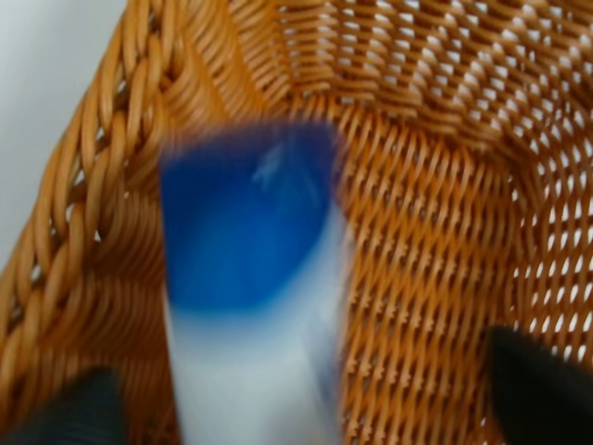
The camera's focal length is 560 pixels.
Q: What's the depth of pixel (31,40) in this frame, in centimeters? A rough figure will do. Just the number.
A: 24
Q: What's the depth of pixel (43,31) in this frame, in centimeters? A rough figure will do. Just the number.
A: 24
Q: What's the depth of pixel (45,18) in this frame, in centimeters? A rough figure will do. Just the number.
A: 25
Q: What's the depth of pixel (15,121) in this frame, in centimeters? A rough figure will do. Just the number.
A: 23
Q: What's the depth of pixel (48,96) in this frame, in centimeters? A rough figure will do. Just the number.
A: 24
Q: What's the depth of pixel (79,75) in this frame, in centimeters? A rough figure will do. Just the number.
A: 24
